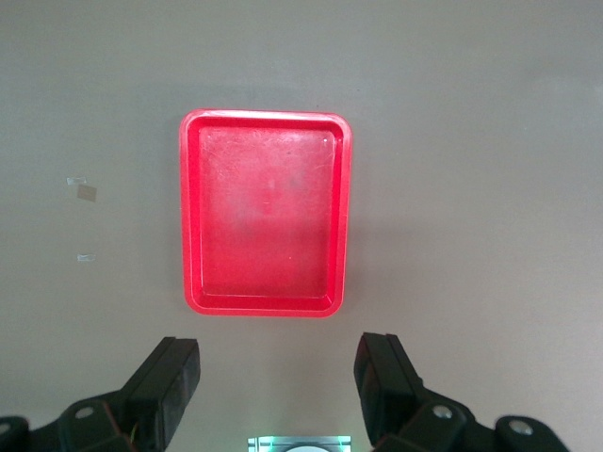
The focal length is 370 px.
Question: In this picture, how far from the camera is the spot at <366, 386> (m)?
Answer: About 0.207 metres

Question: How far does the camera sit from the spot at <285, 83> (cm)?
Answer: About 57.0 centimetres

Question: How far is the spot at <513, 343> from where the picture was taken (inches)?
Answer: About 26.1 inches

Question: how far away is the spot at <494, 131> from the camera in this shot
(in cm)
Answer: About 58.8 centimetres

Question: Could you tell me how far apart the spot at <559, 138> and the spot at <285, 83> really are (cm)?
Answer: About 45.4 centimetres

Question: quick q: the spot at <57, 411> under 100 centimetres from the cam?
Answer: Yes

